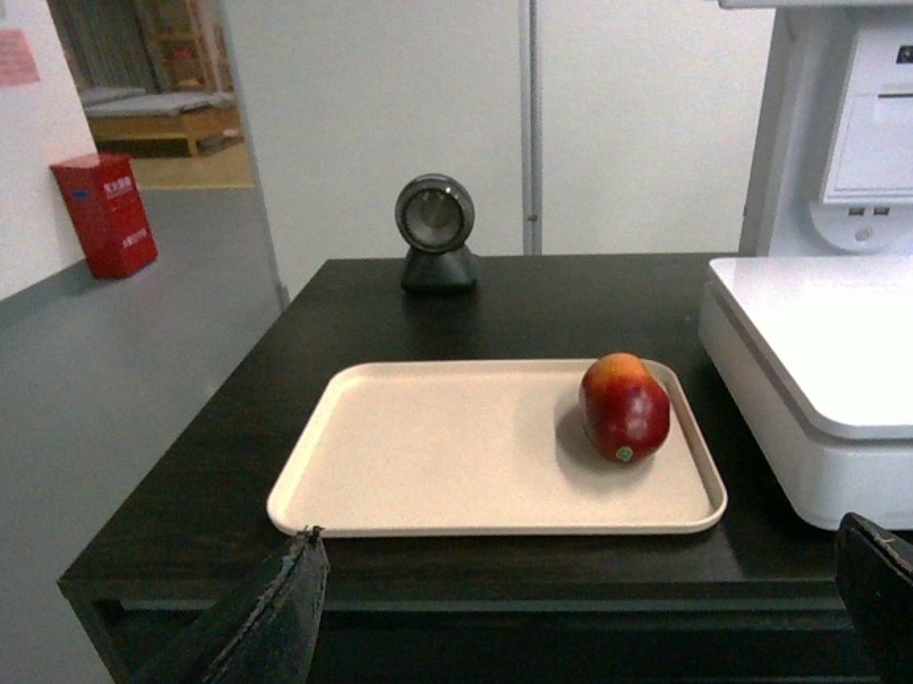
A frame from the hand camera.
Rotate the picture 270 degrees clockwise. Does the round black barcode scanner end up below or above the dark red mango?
below
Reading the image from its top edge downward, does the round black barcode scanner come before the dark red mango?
yes
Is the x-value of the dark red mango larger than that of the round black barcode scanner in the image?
yes
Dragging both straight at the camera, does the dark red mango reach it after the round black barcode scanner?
no
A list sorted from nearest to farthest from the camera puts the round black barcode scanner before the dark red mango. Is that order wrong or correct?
wrong
